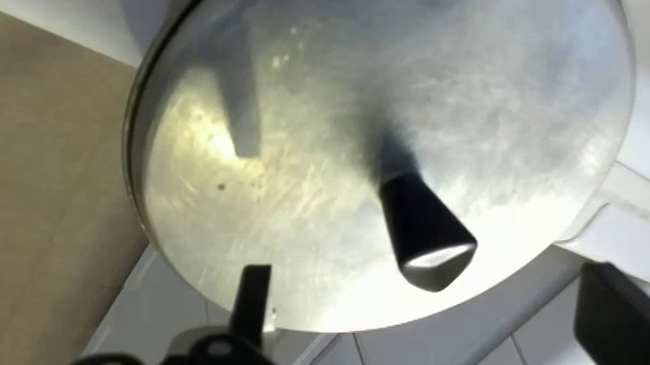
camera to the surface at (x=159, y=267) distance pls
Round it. 128 cm
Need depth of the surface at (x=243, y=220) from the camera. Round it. 20 cm
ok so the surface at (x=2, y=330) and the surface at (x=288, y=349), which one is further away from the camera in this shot the surface at (x=2, y=330)
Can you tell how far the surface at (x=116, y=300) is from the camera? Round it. 145 cm
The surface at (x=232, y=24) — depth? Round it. 16 cm
